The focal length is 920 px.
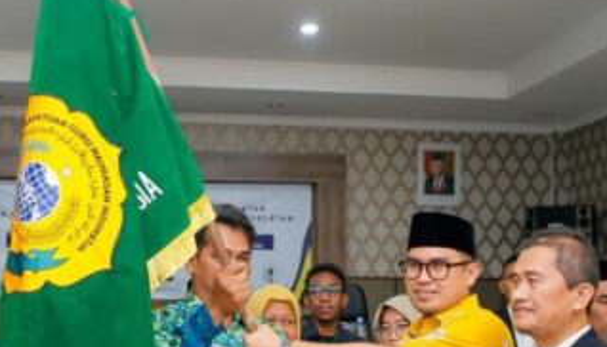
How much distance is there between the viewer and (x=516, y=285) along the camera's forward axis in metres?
2.19

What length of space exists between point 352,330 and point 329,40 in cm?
249

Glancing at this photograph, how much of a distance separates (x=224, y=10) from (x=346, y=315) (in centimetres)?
204

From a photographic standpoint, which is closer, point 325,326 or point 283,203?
point 325,326

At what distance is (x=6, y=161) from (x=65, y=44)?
572cm

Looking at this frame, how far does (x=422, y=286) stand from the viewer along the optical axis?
2.44 metres

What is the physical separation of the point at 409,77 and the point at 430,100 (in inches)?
12.6

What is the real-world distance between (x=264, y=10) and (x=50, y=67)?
404 centimetres

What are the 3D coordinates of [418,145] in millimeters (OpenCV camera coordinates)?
(985, -230, 8061)

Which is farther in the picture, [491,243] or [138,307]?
[491,243]

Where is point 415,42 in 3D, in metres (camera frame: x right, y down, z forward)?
(0.76, -0.90, 6.53)

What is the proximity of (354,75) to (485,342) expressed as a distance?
4968mm

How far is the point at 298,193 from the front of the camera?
309 inches

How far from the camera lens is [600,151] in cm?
779

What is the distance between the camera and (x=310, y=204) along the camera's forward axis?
25.7 ft

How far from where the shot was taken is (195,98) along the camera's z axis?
23.6 ft

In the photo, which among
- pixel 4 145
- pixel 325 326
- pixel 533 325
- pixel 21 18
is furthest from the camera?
pixel 4 145

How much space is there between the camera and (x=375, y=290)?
308 inches

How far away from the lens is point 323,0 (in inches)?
224

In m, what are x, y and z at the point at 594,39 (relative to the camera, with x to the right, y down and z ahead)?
(1.87, -0.86, 6.19)

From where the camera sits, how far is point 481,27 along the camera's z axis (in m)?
6.24

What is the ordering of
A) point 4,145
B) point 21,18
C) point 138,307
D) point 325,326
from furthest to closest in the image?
point 4,145
point 21,18
point 325,326
point 138,307

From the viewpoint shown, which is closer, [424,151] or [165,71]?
[165,71]
